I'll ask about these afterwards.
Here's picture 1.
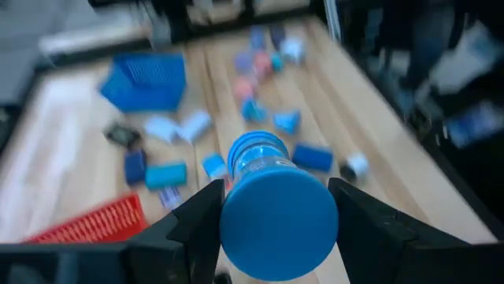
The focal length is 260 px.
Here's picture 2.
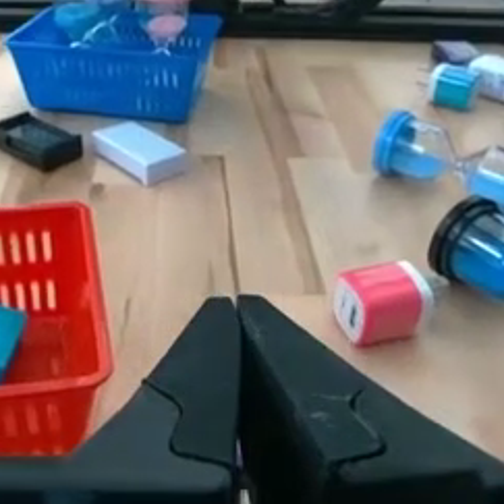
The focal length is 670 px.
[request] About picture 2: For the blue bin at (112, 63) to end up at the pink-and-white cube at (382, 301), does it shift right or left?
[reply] right
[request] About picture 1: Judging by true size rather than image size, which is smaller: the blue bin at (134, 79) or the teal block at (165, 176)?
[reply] teal block
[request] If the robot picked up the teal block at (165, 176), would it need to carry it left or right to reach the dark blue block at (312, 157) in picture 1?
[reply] right
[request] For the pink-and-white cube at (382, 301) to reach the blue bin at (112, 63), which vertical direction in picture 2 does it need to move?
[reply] up
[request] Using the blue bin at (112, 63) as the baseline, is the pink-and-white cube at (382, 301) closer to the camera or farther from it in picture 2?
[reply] closer
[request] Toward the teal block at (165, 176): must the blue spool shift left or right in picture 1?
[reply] left
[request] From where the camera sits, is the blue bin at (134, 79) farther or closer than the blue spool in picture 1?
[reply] farther
